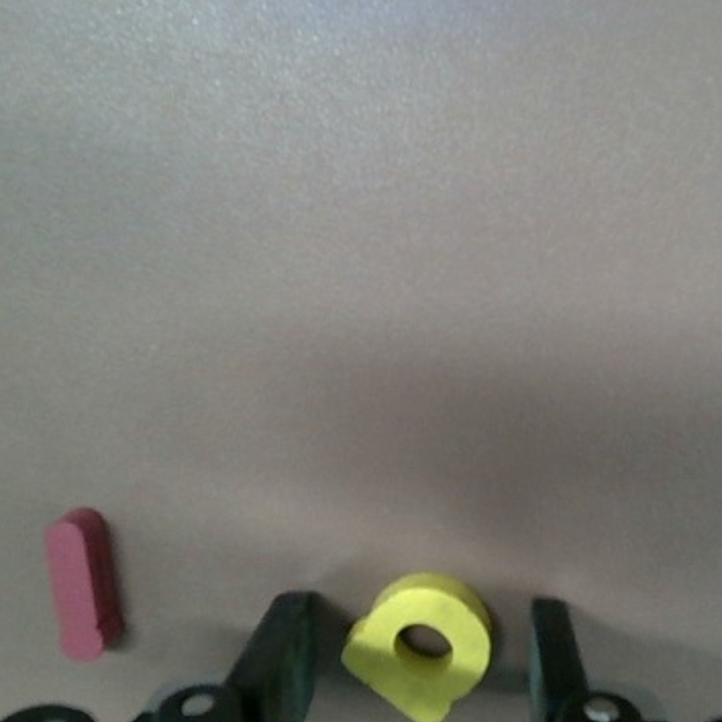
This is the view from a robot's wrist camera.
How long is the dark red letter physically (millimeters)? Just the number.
29
